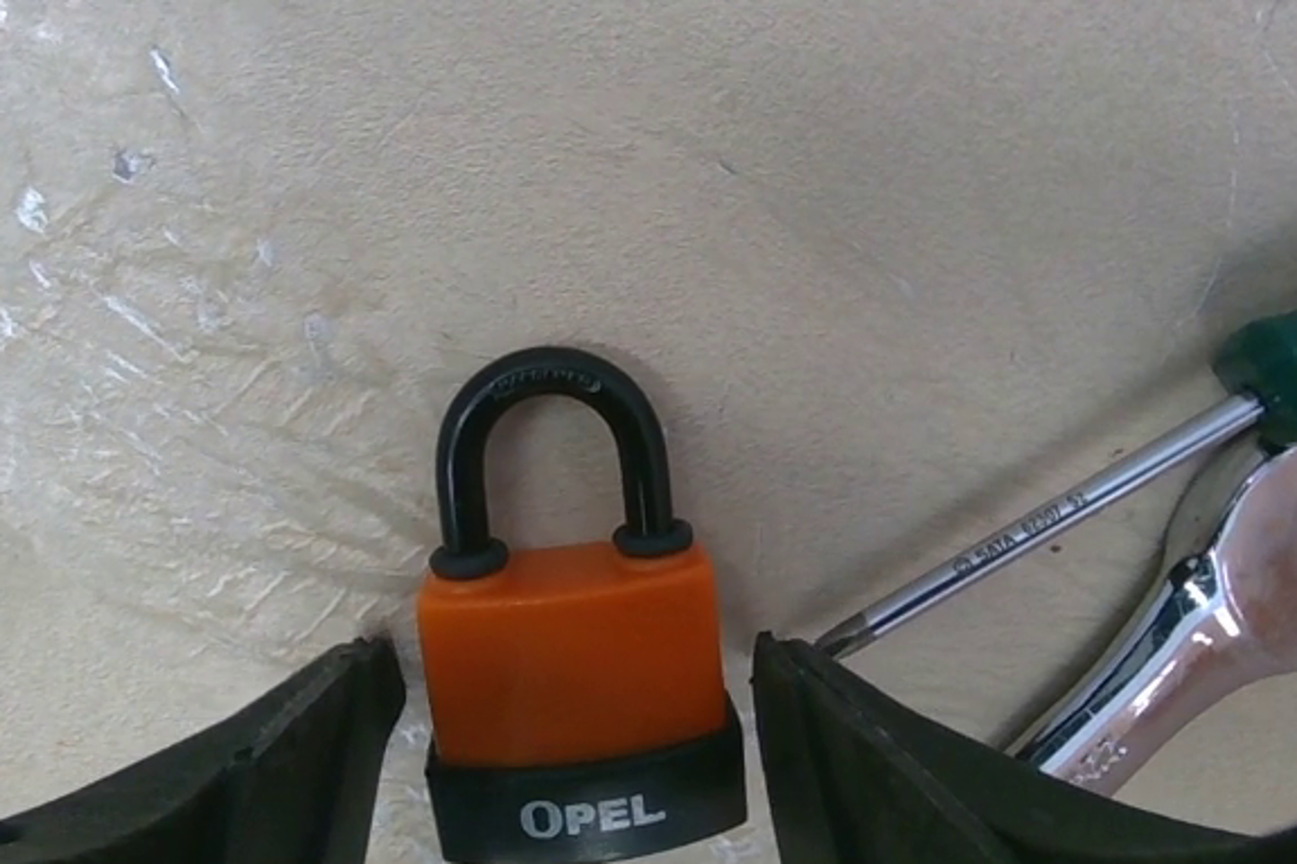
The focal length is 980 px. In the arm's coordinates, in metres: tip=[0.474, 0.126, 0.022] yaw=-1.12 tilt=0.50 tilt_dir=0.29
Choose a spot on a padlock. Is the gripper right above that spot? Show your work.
Padlock: pixel (585, 747)
Where the gripper would land: (573, 629)
Error right in the image ~ 0.001 m
Error up in the image ~ -0.012 m
Image right, in the arm's axes = (cos(yaw), sin(yaw)) = (cos(-1.12), sin(-1.12)) = (0.436, -0.900)
Image up, in the arm's axes = (-sin(yaw), cos(yaw)) = (0.900, 0.436)
Move = error right * image right + error up * image up = 0.001 * (0.436, -0.900) + (-0.012) * (0.900, 0.436) = (-0.010, -0.006) m
New position = tip + move = (0.474, 0.126) + (-0.010, -0.006) = (0.464, 0.120) m
Distance to move = sqrt((-0.010)**2 + (-0.006)**2) = 0.012 m
Lined up (within 0.02 m)? 0.012 < 0.02, so yes
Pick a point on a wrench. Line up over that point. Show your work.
Wrench: pixel (1241, 616)
Where the gripper would land: (573, 629)
Error right in the image ~ 0.106 m
Error up in the image ~ -0.003 m
Image right, in the arm's axes = (cos(yaw), sin(yaw)) = (cos(-1.12), sin(-1.12)) = (0.436, -0.900)
Image up, in the arm's axes = (-sin(yaw), cos(yaw)) = (0.900, 0.436)
Move = error right * image right + error up * image up = 0.106 * (0.436, -0.900) + (-0.003) * (0.900, 0.436) = (0.044, -0.097) m
New position = tip + move = (0.474, 0.126) + (0.044, -0.097) = (0.518, 0.029) m
Distance to move = sqrt(0.044**2 + (-0.097)**2) = 0.107 m
Lined up before moving (within 0.02 m)? 0.107 >= 0.02, so no
